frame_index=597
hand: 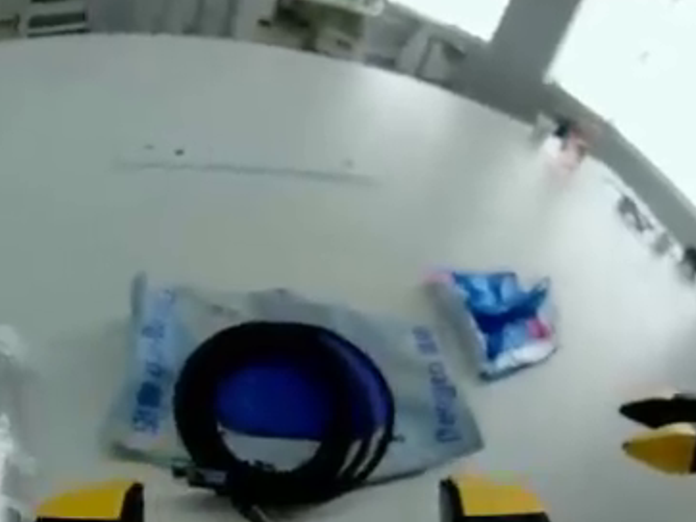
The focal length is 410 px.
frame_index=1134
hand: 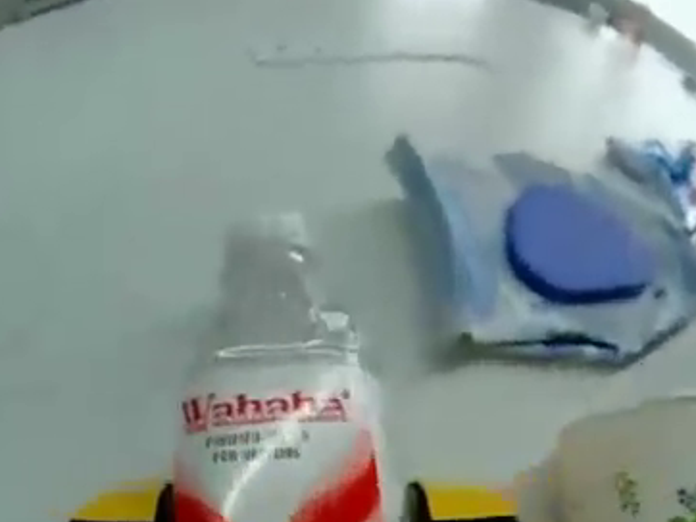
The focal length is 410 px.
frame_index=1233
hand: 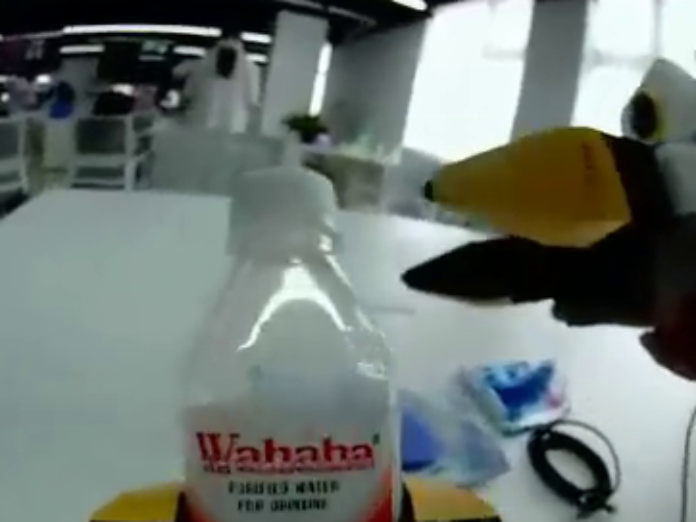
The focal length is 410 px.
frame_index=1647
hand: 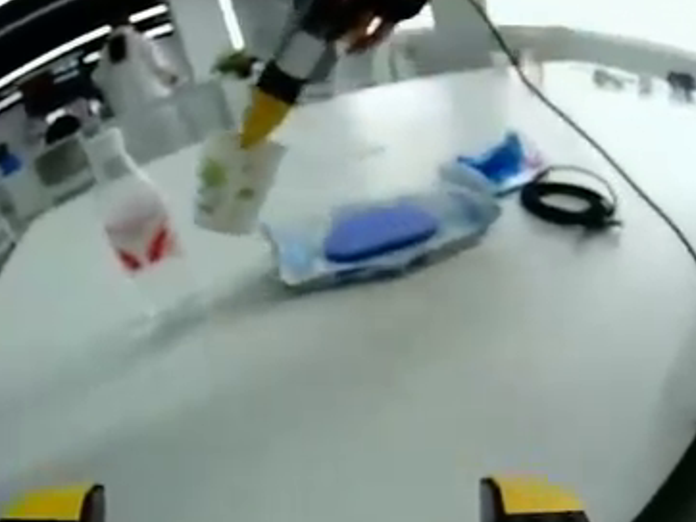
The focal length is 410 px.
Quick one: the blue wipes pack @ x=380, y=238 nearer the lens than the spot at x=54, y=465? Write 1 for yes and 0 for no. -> 0
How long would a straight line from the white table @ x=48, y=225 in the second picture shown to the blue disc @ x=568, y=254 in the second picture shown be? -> 273mm.
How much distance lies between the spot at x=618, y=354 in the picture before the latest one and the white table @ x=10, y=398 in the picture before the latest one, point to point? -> 925mm.
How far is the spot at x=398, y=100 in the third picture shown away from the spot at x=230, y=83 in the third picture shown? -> 2646mm.
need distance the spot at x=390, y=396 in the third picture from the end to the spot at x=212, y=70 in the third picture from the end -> 296mm.
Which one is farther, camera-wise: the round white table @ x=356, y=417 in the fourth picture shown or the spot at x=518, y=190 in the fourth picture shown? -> The spot at x=518, y=190 in the fourth picture shown.
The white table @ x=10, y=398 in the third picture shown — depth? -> 245mm.
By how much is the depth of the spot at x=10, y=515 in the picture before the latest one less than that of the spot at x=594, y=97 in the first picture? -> 2011mm.
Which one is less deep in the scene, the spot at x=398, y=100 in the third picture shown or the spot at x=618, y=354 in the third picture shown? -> The spot at x=618, y=354 in the third picture shown.
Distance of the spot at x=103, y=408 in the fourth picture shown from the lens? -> 261mm.
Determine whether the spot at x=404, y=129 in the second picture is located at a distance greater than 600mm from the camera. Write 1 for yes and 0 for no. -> 0
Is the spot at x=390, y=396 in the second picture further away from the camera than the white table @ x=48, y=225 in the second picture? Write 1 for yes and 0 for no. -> 0
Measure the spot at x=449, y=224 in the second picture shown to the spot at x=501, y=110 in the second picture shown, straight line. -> 202mm.
